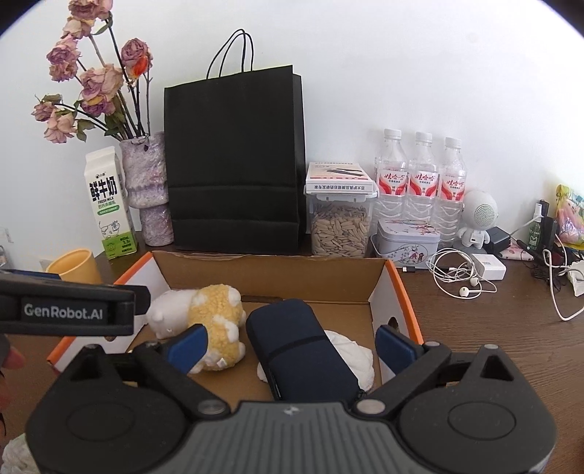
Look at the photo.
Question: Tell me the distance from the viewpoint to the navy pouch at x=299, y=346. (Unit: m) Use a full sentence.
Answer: From the lens, the navy pouch at x=299, y=346 is about 0.239 metres away.

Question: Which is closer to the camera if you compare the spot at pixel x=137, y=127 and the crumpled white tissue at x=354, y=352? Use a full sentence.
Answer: Looking at the spot at pixel x=137, y=127 and the crumpled white tissue at x=354, y=352, what sits nearer the lens is the crumpled white tissue at x=354, y=352.

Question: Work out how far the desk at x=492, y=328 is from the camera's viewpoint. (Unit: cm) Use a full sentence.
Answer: The camera is separated from the desk at x=492, y=328 by 29.0 centimetres.

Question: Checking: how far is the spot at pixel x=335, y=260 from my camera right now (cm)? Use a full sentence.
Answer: The depth of the spot at pixel x=335, y=260 is 32.9 centimetres.

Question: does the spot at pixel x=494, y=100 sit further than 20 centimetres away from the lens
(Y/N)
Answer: Y

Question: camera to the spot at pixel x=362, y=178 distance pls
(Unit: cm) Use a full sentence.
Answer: The camera sees the spot at pixel x=362, y=178 at a depth of 37.5 centimetres.

